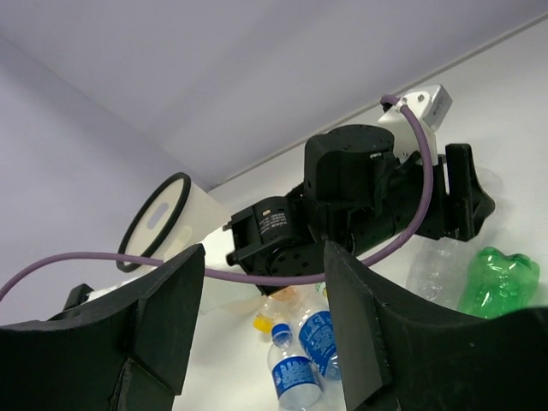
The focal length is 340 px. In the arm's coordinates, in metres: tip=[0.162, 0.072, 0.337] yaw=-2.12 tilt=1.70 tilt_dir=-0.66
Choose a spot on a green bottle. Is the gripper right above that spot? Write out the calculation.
Green bottle: at (503, 282)
Spot straight below the gripper: below the picture
Offset right in the picture: about 0.059 m
Offset up in the picture: about 0.095 m
Picture right, in the arm's axes = (cos(yaw), sin(yaw)) = (cos(-2.12), sin(-2.12)) = (-0.522, -0.853)
Picture up, in the arm's axes = (-sin(yaw), cos(yaw)) = (0.853, -0.522)
Move = offset right * picture right + offset up * picture up = 0.059 * (-0.522, -0.853) + 0.095 * (0.853, -0.522) = (0.050, -0.100) m
Goal = tip + move = (0.162, 0.072) + (0.050, -0.100) = (0.212, -0.028) m
Length of the move = sqrt(0.050^2 + (-0.100)^2) = 0.112 m
Lined up (within 0.02 m)? 0.112 >= 0.02, so no
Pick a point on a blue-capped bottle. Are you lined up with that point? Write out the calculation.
Blue-capped bottle: at (295, 381)
Spot straight below the gripper: below the picture
Offset right in the picture: about -0.208 m
Offset up in the picture: about 0.083 m
Picture right, in the arm's axes = (cos(yaw), sin(yaw)) = (cos(-2.12), sin(-2.12)) = (-0.522, -0.853)
Picture up, in the arm's axes = (-sin(yaw), cos(yaw)) = (0.853, -0.522)
Move = offset right * picture right + offset up * picture up = -0.208 * (-0.522, -0.853) + 0.083 * (0.853, -0.522) = (0.179, 0.134) m
Goal = tip + move = (0.162, 0.072) + (0.179, 0.134) = (0.341, 0.206) m
Length of the move = sqrt(0.179^2 + 0.134^2) = 0.224 m
Lined up (within 0.02 m)? 0.224 >= 0.02, so no
